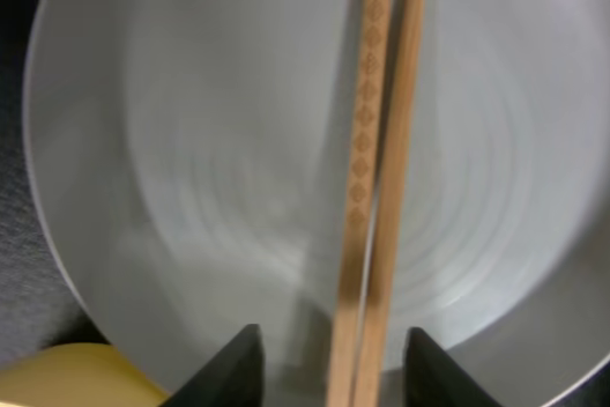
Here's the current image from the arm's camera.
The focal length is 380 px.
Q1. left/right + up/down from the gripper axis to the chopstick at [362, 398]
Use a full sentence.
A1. The in-plane displacement from the gripper axis to the chopstick at [362, 398] amounts to 0.4 inches right and 1.2 inches down.

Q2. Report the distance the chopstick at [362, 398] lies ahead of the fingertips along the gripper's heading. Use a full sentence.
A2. Ignoring sideways offset, the chopstick at [362, 398] is ahead of the fingertips along the gripper's pointing direction by 0.3 inches.

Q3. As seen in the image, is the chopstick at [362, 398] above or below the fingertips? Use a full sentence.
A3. In the image, the chopstick at [362, 398] is below the fingertips.

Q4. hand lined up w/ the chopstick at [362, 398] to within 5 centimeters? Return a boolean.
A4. True

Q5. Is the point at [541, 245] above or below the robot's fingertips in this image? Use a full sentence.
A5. In the image, the point at [541, 245] is above the robot's fingertips.

